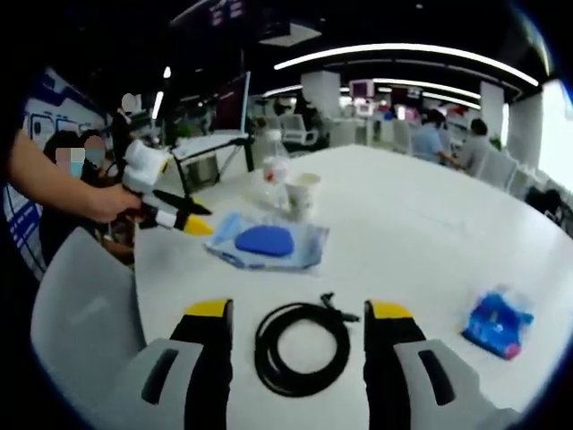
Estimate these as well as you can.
- distance from camera to pixel [279, 357]: 160 mm
- pixel [208, 313] z distance from camera: 81 mm
- measured distance pixel [366, 107] to pixel [339, 124]: 651 mm
- extra depth of pixel [366, 107] over pixel [246, 151]: 2070 mm
- camera depth of pixel [277, 126]: 3351 mm
- Distance (pixel [246, 151], pixel [208, 313]): 831 mm
- distance from camera to pixel [339, 124]: 3277 mm
